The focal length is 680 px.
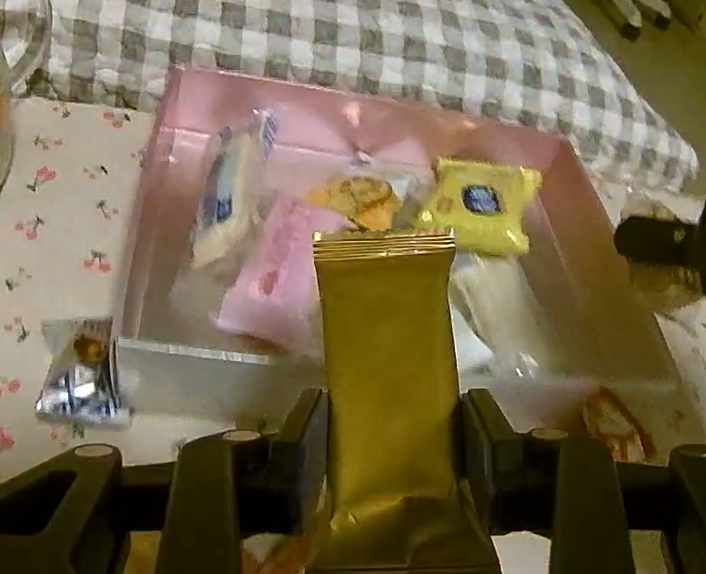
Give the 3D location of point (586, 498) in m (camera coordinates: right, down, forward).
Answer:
(0.030, 0.028, 0.082)

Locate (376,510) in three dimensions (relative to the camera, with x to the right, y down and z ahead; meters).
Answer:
(0.005, 0.048, 0.140)

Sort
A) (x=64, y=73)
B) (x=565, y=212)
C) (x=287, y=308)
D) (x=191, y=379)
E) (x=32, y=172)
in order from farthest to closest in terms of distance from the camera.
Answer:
1. (x=565, y=212)
2. (x=64, y=73)
3. (x=32, y=172)
4. (x=287, y=308)
5. (x=191, y=379)

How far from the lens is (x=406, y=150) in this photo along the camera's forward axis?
41.0 cm

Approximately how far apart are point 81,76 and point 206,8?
8.7 centimetres

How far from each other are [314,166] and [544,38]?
215mm

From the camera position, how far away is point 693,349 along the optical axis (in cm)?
38.1

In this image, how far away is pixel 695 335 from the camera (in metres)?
0.39

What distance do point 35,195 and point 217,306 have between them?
121 millimetres

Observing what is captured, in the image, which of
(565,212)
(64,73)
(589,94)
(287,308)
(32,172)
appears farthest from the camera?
(589,94)

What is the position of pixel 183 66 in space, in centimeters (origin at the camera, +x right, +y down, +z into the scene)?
(-9.6, -12.2, 35.8)

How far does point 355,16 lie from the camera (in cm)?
41.6

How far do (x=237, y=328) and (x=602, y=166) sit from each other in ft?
1.10

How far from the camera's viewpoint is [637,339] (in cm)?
32.0

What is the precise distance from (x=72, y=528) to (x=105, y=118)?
1.125ft

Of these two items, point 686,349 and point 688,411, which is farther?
point 686,349

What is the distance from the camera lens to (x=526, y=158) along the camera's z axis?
42.3cm

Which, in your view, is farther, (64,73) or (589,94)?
(589,94)

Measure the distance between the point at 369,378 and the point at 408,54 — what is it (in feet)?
1.06

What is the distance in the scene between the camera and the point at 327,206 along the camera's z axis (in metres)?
0.35

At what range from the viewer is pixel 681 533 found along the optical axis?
80 mm

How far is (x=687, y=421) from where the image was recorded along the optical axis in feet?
1.10

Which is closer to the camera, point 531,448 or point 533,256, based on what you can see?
point 531,448
